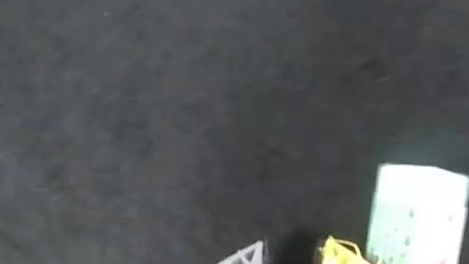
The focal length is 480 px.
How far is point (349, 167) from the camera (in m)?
0.143
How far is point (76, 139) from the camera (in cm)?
14.6
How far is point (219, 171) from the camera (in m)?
0.141
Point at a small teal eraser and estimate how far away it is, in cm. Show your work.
Pixel: (420, 224)
Endpoints: (368, 234), (459, 250)
Apparent size = √((459 − 368)² + (250 − 234)²) = 92 px
Actual size ≈ 2.7 cm
Distance from the camera = focal length × actual size / apparent size = 480 × 2.7 / 92 = 14.1 cm
